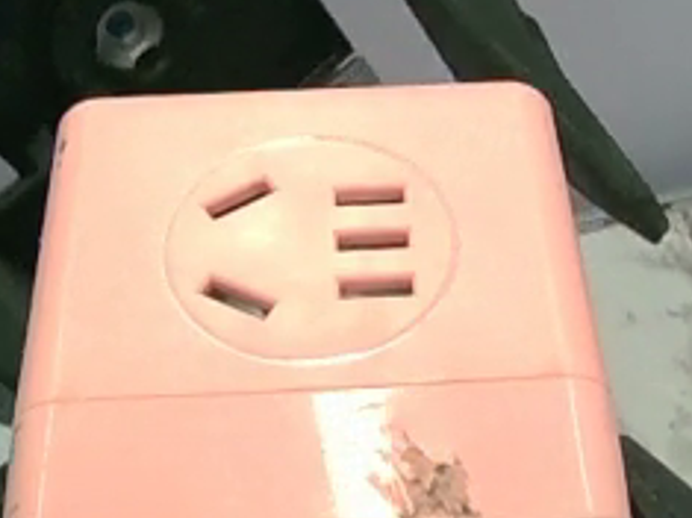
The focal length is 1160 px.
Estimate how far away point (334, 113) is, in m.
0.132
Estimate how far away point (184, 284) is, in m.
0.119
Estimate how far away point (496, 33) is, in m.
0.207
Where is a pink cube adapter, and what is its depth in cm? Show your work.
Location: (316, 498)
Opposite edges: (15, 428), (609, 400)
Size in the image = √((609 − 15)² + (428 − 400)²) = 595 px
Real size ≈ 5.7 cm
Depth = focal length × real size ÷ size in the image = 1160 × 5.7 ÷ 595 = 11.1 cm
